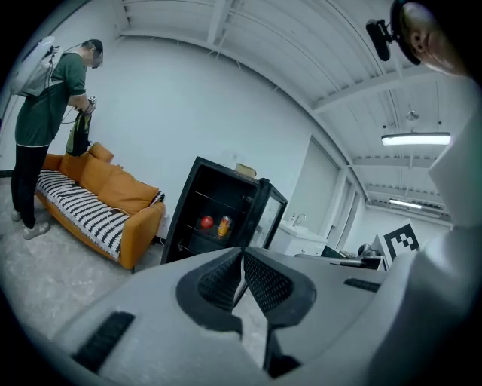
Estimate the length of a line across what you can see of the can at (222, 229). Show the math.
Physical size: about 13.6 cm
Edges: (220, 237), (227, 216)
Apparent size = sqrt((227 - 220)^2 + (237 - 216)^2) = 22 px
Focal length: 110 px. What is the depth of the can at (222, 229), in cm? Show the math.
Depth = focal length * physical size / apparent size = 110 * 13.6 / 22 = 68.0 cm
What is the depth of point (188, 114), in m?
1.059
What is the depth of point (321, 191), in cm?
225.6
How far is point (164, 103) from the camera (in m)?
0.938
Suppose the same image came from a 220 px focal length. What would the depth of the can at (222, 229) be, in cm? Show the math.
Depth = focal length * physical size / apparent size = 220 * 13.6 / 22 = 136.0 cm
